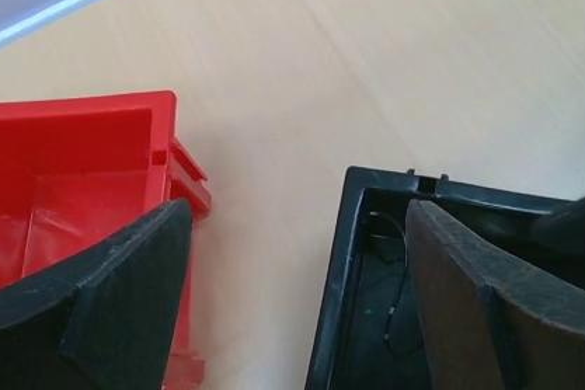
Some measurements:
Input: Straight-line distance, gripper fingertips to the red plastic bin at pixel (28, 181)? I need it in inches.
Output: About 8.9 inches from the red plastic bin at pixel (28, 181).
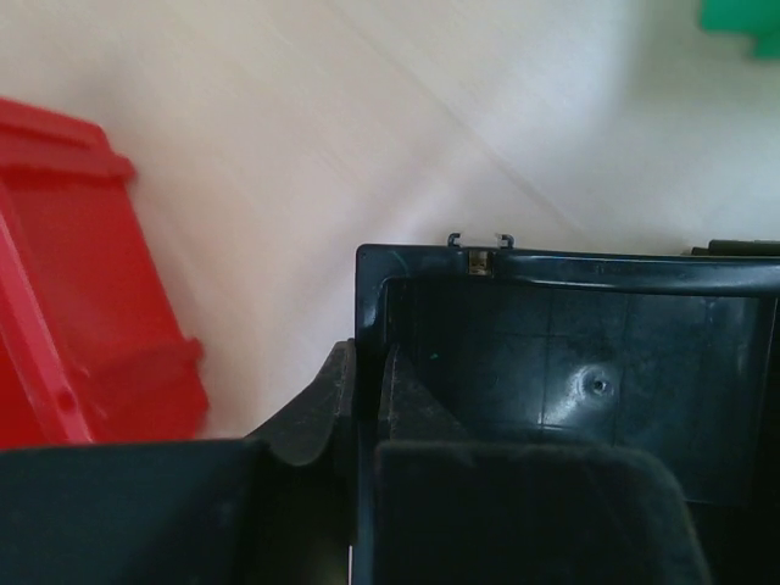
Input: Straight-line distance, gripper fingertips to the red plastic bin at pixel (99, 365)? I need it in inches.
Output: About 4.0 inches from the red plastic bin at pixel (99, 365).
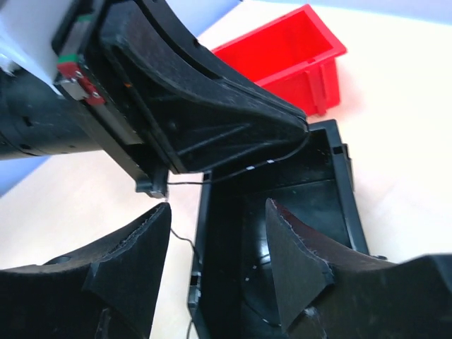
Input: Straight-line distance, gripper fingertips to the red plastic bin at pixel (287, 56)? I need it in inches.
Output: About 12.0 inches from the red plastic bin at pixel (287, 56).
